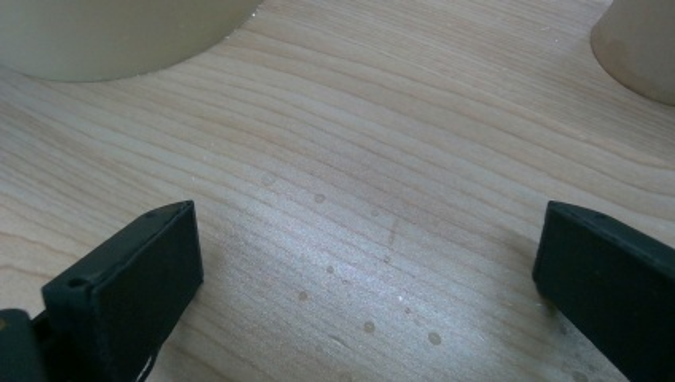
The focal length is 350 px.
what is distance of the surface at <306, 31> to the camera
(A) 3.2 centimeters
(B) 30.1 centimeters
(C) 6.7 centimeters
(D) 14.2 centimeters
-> (D)
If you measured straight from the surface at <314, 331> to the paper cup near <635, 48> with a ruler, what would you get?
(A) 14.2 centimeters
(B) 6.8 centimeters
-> (A)
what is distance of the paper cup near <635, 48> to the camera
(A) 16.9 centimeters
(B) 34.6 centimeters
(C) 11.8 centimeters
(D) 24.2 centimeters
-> (C)
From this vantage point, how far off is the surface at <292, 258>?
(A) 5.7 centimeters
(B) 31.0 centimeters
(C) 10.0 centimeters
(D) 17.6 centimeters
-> (C)
